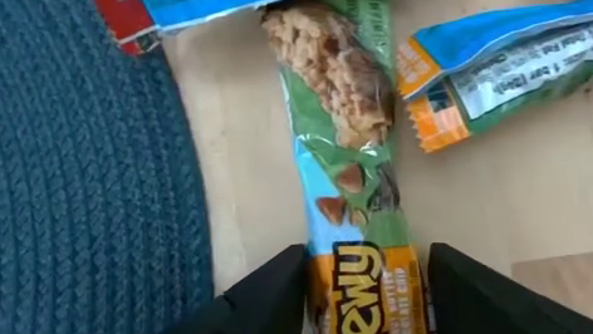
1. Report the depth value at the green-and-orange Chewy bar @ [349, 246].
Close to 9.2 cm.
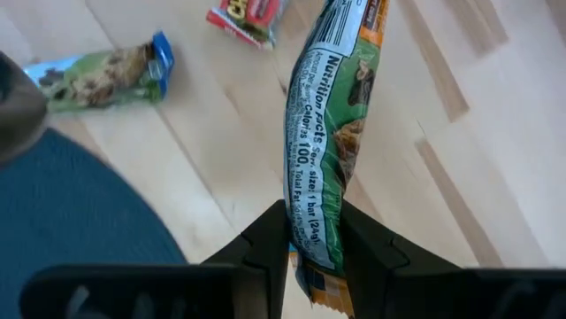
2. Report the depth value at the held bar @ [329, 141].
Close to 8.0 cm.
